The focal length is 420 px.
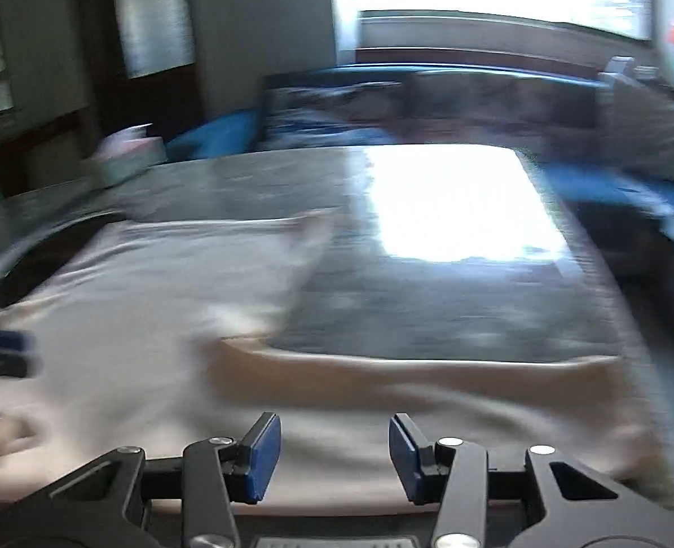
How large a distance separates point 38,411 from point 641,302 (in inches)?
68.93

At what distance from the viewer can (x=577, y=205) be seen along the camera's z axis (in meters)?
1.319

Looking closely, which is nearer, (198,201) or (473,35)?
(198,201)

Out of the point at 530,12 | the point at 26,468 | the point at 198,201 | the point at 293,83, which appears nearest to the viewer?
the point at 26,468

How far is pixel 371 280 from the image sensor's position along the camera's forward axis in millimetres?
333

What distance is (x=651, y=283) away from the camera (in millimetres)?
1329

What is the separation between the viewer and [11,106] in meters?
2.299

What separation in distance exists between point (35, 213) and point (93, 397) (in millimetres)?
644

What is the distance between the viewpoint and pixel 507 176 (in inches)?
20.94

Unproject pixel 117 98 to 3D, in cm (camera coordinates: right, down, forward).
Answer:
(-153.8, -128.5, 248.1)

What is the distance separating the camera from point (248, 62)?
6.776 ft

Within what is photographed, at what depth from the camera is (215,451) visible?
85 mm

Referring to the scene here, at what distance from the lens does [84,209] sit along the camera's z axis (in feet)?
2.014

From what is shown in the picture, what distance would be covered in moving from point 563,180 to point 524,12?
167.3 cm

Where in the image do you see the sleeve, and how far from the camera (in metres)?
(423, 382), 0.233 metres

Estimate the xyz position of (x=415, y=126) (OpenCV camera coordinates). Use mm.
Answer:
(366, -704, 1866)

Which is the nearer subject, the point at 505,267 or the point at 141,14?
the point at 505,267

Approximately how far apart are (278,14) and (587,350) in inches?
88.92
